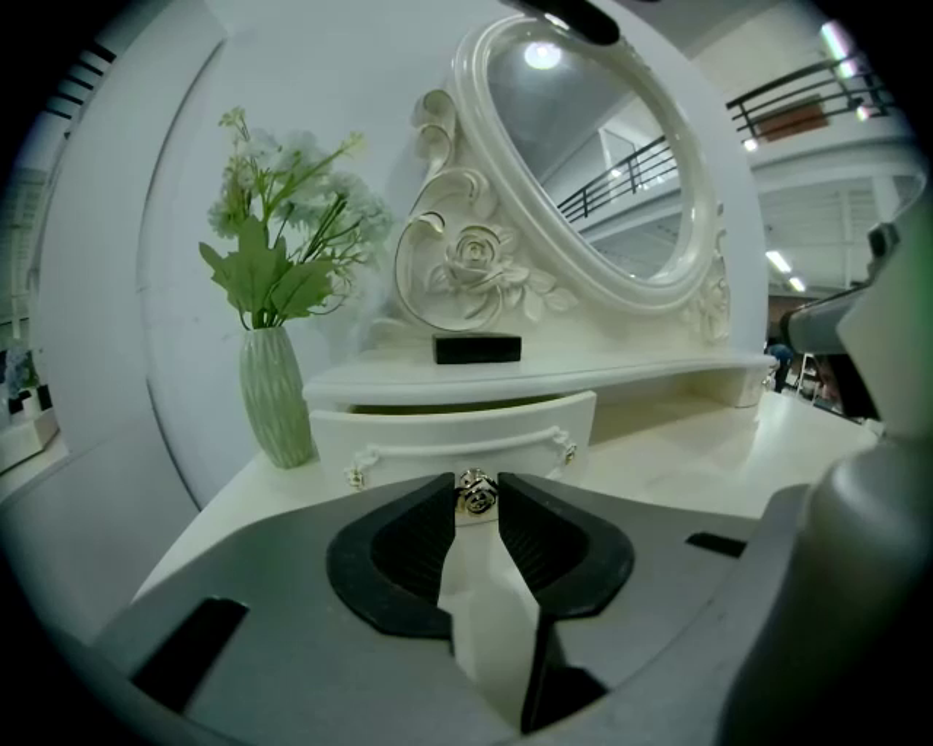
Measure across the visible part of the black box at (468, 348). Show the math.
True span ≈ 6.0 cm
Endpoints: (433, 350), (520, 347)
Apparent span = sqrt((520 - 433)^2 + (350 - 347)^2) = 87 px
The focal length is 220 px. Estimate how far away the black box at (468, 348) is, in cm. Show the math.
Depth = focal length * true span / apparent span = 220 * 6.0 / 87 = 15.2 cm
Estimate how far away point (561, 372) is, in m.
0.125
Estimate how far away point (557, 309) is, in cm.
24.2
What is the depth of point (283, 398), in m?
0.140
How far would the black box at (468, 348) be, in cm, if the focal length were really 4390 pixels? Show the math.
Depth = focal length * true span / apparent span = 4390 * 6.0 / 87 = 302.8 cm
